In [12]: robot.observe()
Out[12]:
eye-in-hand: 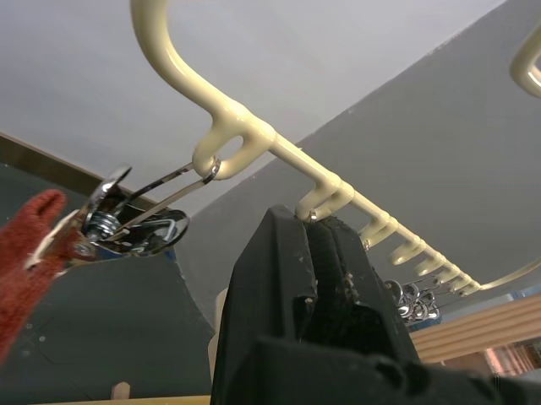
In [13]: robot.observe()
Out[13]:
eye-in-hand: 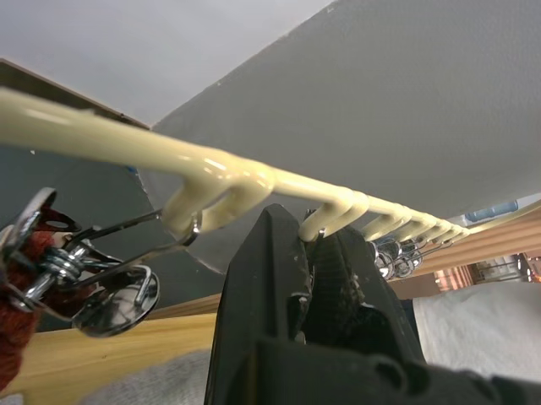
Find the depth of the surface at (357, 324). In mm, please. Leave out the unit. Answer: 62
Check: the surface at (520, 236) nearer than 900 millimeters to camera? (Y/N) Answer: Y
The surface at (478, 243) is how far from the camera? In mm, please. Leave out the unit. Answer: 411
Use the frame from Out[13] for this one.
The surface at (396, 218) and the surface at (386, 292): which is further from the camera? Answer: surface at (396, 218)
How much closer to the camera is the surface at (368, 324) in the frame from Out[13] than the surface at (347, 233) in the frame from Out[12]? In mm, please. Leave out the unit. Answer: 22
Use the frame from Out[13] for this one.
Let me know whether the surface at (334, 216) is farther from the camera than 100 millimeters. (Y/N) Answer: N
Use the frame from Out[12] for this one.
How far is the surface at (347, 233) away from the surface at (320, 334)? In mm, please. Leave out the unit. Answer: 26
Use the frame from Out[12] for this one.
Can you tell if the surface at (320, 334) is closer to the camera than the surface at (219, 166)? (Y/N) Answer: Y
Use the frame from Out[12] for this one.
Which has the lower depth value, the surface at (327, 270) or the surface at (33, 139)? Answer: surface at (327, 270)
